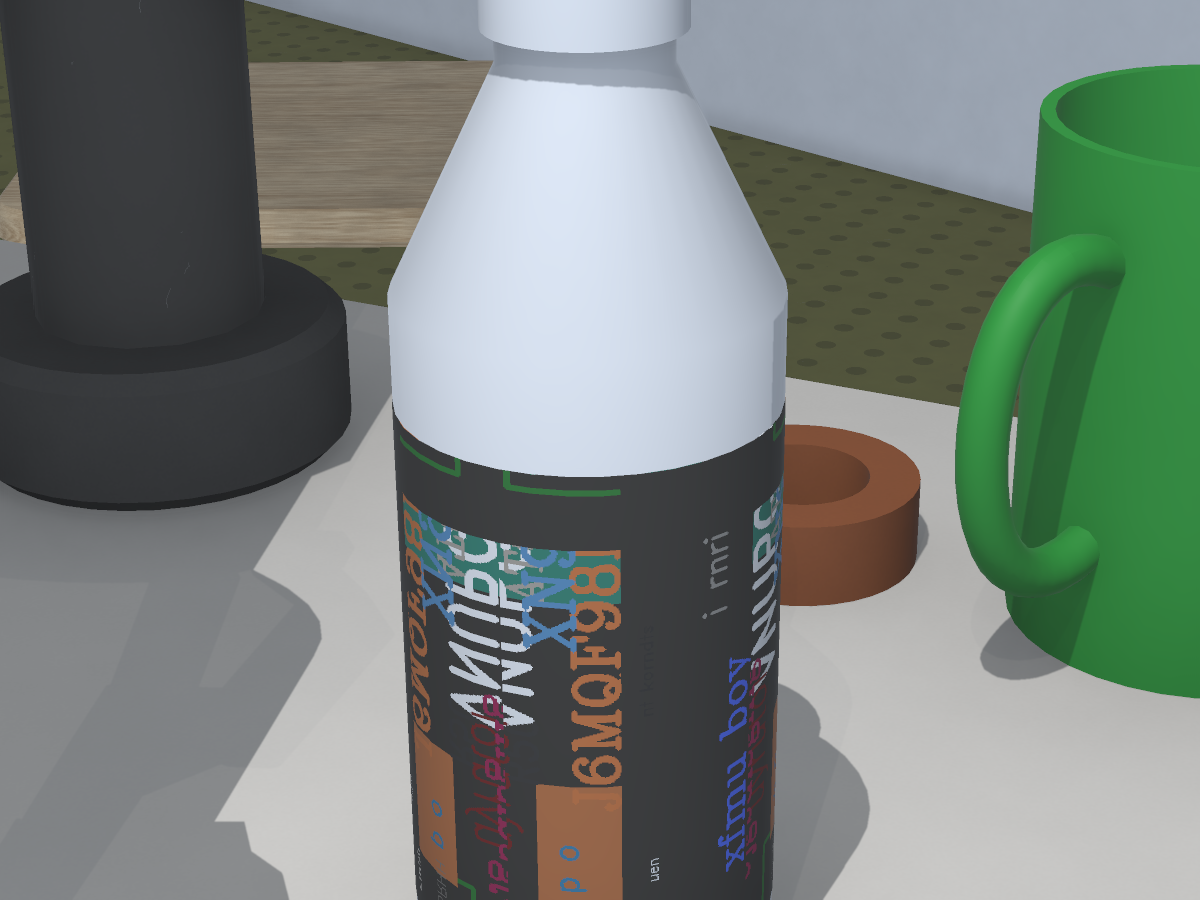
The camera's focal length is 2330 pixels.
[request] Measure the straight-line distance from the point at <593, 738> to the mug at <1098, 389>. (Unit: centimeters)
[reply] Around 15.8 cm
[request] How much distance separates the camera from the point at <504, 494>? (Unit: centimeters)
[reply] Around 32.9 cm
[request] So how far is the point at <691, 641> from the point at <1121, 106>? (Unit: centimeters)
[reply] Around 20.4 cm
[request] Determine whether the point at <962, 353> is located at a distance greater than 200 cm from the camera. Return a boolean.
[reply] True
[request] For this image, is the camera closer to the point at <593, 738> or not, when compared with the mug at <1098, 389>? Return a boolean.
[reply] True
